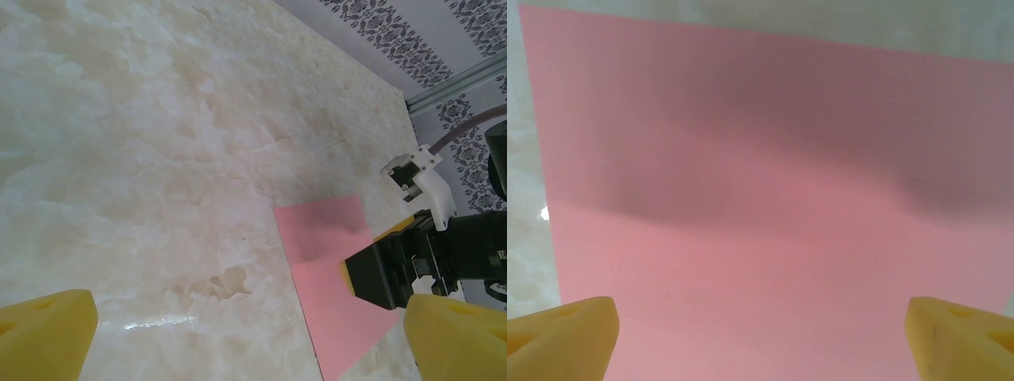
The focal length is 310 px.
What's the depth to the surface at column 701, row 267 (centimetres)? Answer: 12.4 cm
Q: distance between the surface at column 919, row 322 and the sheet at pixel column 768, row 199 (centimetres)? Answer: 6.0 cm
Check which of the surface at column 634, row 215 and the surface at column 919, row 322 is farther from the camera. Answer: the surface at column 634, row 215
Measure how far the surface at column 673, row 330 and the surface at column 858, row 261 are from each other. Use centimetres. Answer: 8.5 cm
